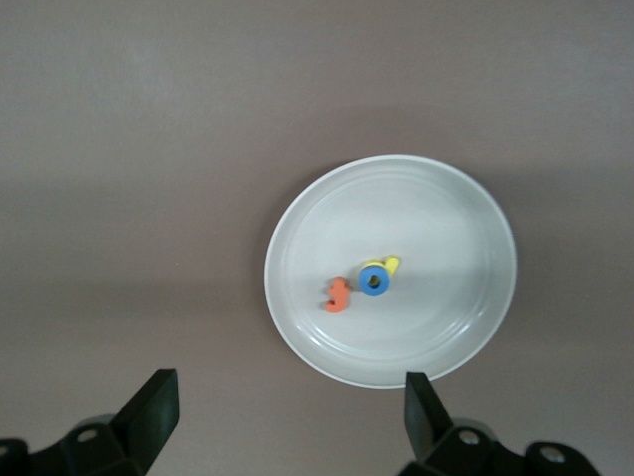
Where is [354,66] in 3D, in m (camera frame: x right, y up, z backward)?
(0.028, 0.127, -0.286)

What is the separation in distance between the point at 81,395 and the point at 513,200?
434 millimetres

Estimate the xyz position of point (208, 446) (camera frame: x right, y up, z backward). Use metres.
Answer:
(-0.109, -0.210, -0.387)

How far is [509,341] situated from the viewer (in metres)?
0.345

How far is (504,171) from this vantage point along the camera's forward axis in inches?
11.98

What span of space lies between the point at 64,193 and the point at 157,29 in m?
0.152

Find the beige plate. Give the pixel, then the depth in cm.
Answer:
[428,212], 30.7 cm

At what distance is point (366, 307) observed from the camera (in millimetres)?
334

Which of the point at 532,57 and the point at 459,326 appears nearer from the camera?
the point at 532,57

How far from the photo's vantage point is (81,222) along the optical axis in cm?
32.5

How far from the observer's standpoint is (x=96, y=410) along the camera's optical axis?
0.378 m

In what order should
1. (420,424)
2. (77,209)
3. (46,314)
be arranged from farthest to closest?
(46,314), (77,209), (420,424)

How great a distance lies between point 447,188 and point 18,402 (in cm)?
44.7

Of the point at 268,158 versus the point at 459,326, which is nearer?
the point at 268,158

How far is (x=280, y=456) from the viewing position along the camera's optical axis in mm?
388

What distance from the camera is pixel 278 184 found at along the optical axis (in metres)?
0.311

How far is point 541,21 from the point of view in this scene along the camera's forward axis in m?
0.275
